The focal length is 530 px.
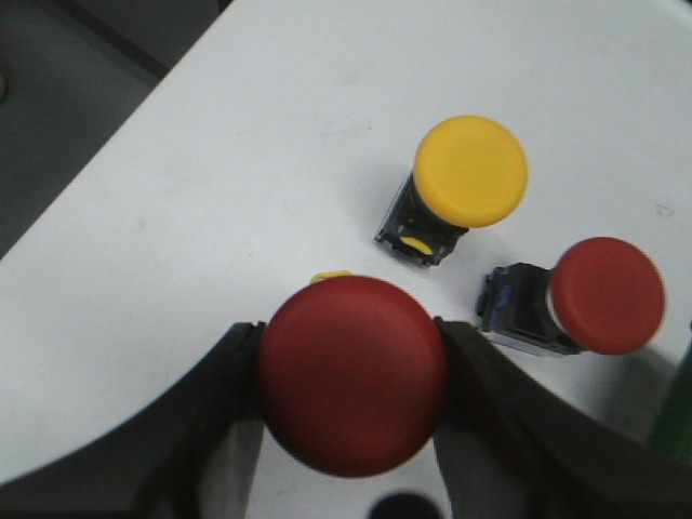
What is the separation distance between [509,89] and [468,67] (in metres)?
0.024

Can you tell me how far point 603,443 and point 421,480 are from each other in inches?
6.52

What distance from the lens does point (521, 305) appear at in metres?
0.203

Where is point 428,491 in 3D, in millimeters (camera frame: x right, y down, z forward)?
(34, 105, 220)

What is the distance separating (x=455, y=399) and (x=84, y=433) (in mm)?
166

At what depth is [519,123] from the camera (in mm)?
266

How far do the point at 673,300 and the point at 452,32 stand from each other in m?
0.169

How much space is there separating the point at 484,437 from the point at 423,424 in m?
0.016

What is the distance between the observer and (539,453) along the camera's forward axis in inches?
2.87

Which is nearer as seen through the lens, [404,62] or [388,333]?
[388,333]

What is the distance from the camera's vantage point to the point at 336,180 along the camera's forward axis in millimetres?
247

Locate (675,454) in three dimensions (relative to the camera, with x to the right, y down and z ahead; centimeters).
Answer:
(10.4, 7.0, 17.0)

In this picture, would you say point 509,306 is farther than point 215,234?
No

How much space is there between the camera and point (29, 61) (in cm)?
96.4

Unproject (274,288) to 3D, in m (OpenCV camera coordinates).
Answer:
(-0.032, 0.023, 0.231)

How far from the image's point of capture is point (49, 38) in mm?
976

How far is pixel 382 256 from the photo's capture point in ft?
0.792

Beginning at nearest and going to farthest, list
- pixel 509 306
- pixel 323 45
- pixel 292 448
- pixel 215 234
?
1. pixel 292 448
2. pixel 509 306
3. pixel 215 234
4. pixel 323 45

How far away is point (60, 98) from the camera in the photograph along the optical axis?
955mm

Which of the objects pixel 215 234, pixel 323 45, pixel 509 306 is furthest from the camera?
pixel 323 45

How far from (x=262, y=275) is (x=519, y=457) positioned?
168 mm

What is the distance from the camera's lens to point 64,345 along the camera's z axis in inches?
8.45
